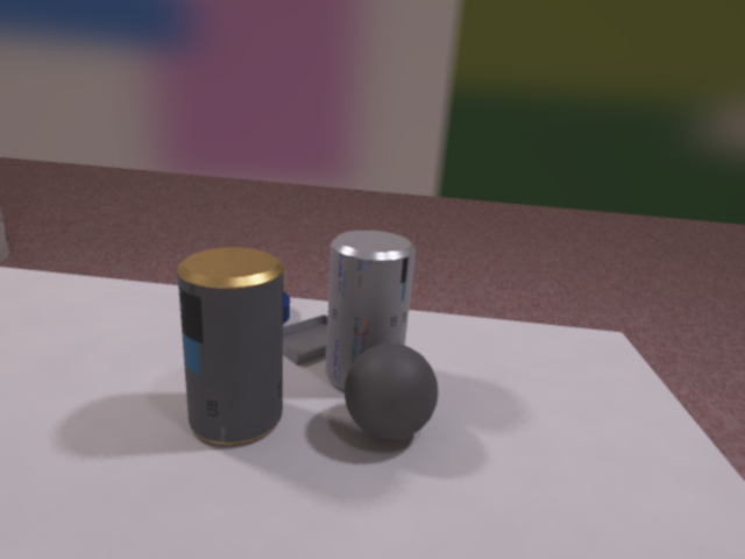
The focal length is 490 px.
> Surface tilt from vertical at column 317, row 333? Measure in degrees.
90
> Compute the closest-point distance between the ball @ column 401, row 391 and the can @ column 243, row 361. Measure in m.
0.044
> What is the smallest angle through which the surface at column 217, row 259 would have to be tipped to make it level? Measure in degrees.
0
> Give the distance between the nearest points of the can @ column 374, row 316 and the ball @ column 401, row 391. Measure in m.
0.007
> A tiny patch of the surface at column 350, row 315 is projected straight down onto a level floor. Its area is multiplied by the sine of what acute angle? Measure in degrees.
0
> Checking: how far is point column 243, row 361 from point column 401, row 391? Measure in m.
0.102
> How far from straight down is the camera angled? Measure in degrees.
69
